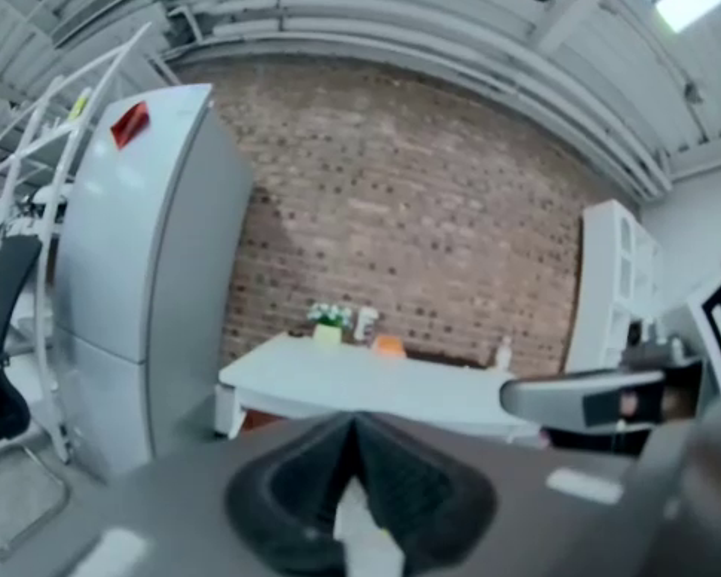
(1) I want to know how far the surface at (396, 280) is from the camera. Use m. Format: JSON
Solution: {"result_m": 1.098}
(2) Point to a desk, then give the depth in m. Format: JSON
Solution: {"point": [378, 384], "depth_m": 0.630}
(3) Estimate the camera's range to the surface at (305, 329). Use m. Format: JSON
Solution: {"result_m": 1.054}
